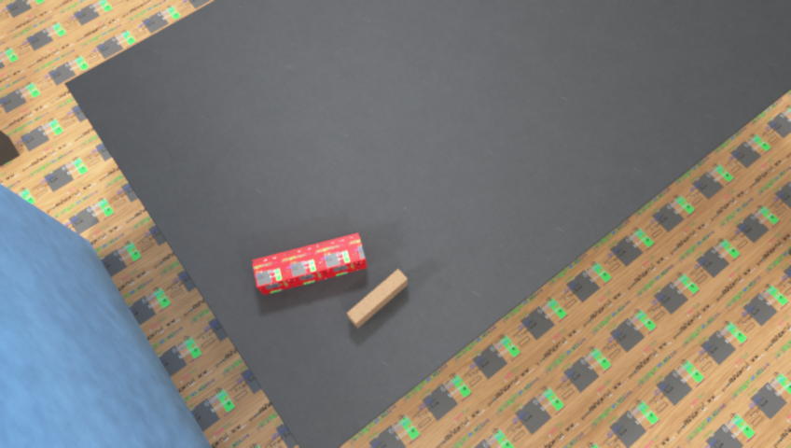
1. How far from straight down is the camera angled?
21 deg
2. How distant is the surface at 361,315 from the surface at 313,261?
14.3 cm
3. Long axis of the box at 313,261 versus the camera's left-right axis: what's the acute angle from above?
15 deg
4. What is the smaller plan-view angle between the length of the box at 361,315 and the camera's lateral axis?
42 deg
